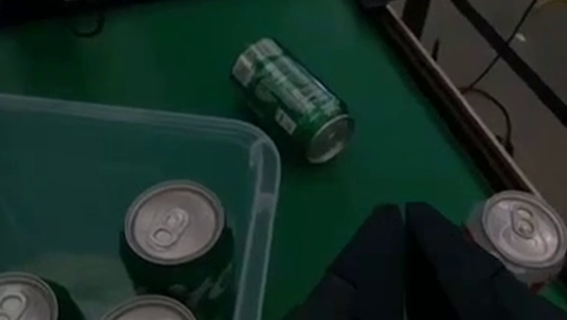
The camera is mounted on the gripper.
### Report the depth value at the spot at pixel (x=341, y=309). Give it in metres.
0.064 metres

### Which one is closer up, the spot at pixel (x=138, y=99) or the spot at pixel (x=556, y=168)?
the spot at pixel (x=138, y=99)

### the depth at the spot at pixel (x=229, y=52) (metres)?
0.579 metres

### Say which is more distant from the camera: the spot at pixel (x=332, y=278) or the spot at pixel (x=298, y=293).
the spot at pixel (x=298, y=293)

